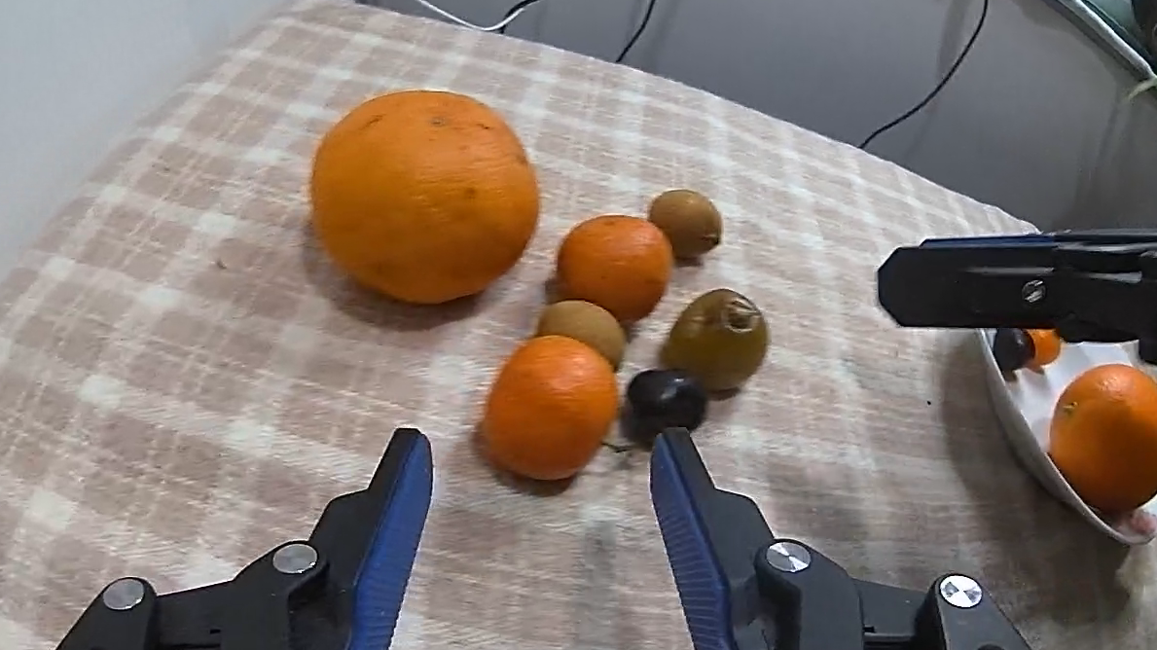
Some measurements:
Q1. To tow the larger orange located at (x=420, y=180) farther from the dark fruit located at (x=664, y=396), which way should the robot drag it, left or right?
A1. left

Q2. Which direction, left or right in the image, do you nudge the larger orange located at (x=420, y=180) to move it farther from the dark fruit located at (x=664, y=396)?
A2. left

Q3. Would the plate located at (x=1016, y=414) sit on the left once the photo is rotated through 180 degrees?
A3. yes

